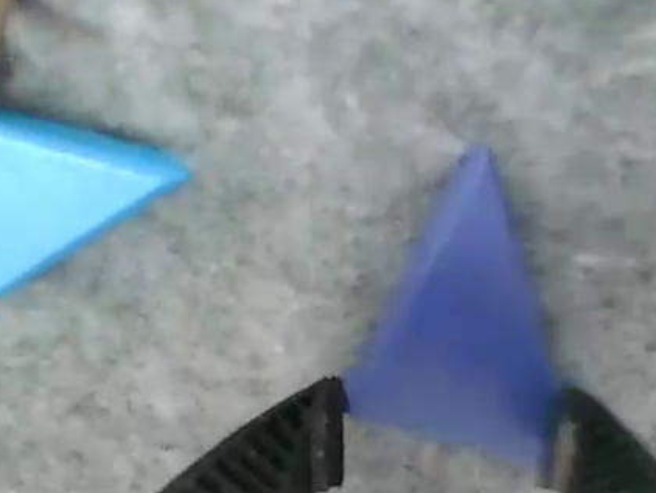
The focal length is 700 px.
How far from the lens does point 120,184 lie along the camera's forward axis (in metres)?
0.111

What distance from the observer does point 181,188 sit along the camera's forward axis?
118 millimetres

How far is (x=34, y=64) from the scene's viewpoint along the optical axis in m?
0.113

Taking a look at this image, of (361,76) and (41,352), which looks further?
(41,352)

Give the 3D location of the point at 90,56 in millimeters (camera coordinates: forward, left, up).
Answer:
(111, 35, 28)

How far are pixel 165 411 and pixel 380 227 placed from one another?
56 millimetres

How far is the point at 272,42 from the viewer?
0.107 m

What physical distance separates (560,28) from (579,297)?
1.73 inches

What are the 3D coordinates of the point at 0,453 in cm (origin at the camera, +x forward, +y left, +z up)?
(14.4, 6.4, -4.1)

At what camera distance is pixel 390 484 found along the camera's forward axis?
0.445ft

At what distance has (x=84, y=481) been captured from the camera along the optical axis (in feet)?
0.472

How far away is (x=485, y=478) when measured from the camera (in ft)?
0.436

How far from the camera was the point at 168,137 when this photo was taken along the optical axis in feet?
0.376

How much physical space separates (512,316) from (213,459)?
0.053 m

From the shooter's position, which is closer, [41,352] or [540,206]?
[540,206]

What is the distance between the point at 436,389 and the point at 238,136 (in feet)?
0.179

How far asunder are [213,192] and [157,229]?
12 millimetres

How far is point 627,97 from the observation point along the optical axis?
4.05 inches

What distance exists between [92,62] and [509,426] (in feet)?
0.301

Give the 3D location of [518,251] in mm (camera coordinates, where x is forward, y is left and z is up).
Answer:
(113, -31, -1)
